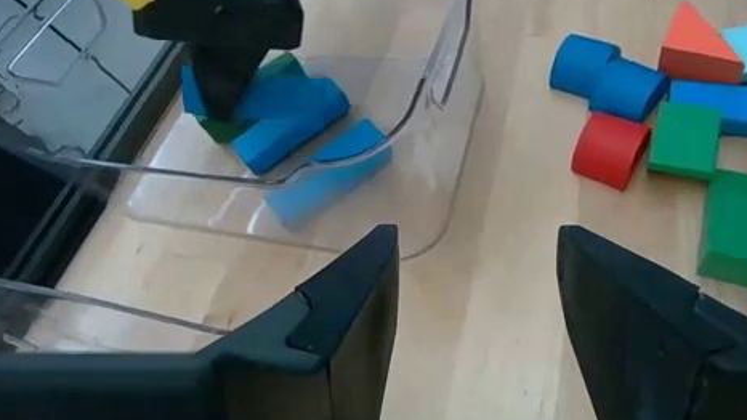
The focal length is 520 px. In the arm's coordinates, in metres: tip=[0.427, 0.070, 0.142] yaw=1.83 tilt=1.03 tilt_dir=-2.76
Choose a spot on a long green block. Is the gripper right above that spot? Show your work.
Long green block: at (741, 258)
Where the gripper would land: (523, 415)
Error right in the image ≈ 0.096 m
Error up in the image ≈ 0.051 m
Image right, in the arm's axes = (cos(yaw), sin(yaw)) = (cos(1.83), sin(1.83)) = (-0.256, 0.967)
Image up, in the arm's axes = (-sin(yaw), cos(yaw)) = (-0.967, -0.256)
Move = error right * image right + error up * image up = 0.096 * (-0.256, 0.967) + 0.051 * (-0.967, -0.256) = (-0.074, 0.080) m
New position = tip + move = (0.427, 0.070) + (-0.074, 0.080) = (0.353, 0.150) m
Distance to move = sqrt((-0.074)^2 + 0.080^2) = 0.109 m
Lined up (within 0.02 m)? 0.109 >= 0.02, so no
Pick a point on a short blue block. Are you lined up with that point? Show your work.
Short blue block: at (627, 88)
Where the gripper would land: (523, 415)
Error right in the image ≈ 0.073 m
Error up in the image ≈ 0.152 m
Image right, in the arm's axes = (cos(yaw), sin(yaw)) = (cos(1.83), sin(1.83)) = (-0.256, 0.967)
Image up, in the arm's axes = (-sin(yaw), cos(yaw)) = (-0.967, -0.256)
Move = error right * image right + error up * image up = 0.073 * (-0.256, 0.967) + 0.152 * (-0.967, -0.256) = (-0.166, 0.032) m
New position = tip + move = (0.427, 0.070) + (-0.166, 0.032) = (0.261, 0.102) m
Distance to move = sqrt((-0.166)^2 + 0.032^2) = 0.169 m
Lined up (within 0.02 m)? 0.169 >= 0.02, so no
